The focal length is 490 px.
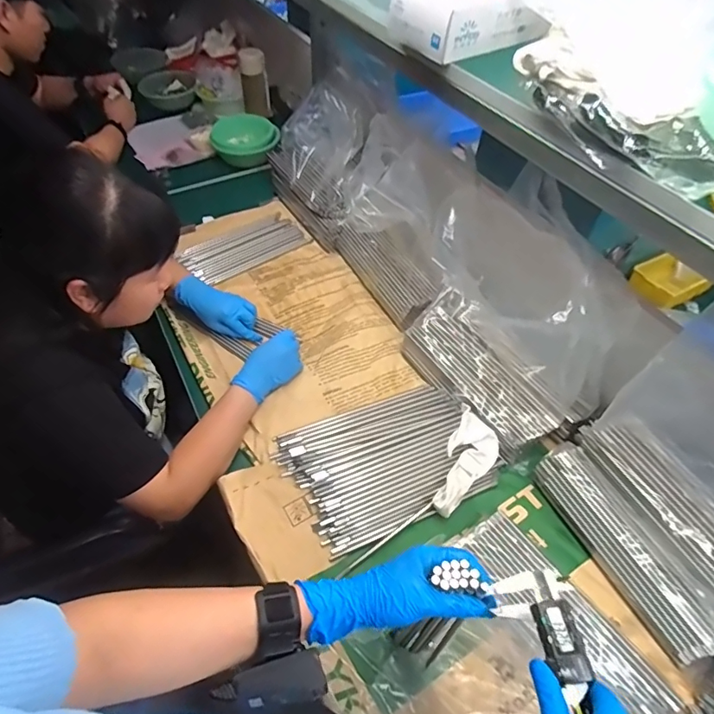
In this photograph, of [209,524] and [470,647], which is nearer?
[470,647]

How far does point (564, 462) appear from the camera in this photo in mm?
736

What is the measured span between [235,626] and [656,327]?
561mm

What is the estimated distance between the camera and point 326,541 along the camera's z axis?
69.5 cm

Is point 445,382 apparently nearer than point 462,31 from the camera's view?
No

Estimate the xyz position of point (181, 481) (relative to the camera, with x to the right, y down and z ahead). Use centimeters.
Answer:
(-26.5, 18.8, 70.5)

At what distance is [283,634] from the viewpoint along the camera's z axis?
38.7 centimetres

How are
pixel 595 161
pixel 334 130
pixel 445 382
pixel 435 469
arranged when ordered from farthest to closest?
pixel 334 130 → pixel 445 382 → pixel 435 469 → pixel 595 161

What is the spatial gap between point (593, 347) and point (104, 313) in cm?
66.9

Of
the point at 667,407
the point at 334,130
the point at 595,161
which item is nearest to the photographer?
the point at 595,161

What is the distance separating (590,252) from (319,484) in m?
0.492

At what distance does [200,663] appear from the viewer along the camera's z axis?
35.8 centimetres

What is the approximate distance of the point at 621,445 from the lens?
2.293 feet

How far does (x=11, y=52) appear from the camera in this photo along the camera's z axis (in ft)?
4.060

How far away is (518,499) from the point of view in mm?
753

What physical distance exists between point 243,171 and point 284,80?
365mm

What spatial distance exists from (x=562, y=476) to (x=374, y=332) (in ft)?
1.339

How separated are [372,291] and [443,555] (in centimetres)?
67.4

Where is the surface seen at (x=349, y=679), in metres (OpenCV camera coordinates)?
(-0.010, 0.395, 0.578)

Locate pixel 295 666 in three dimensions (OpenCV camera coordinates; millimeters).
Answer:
(-49, 246, 372)

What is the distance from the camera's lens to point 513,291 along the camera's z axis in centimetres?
89.4

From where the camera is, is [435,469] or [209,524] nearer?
[435,469]

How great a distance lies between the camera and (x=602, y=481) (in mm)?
704
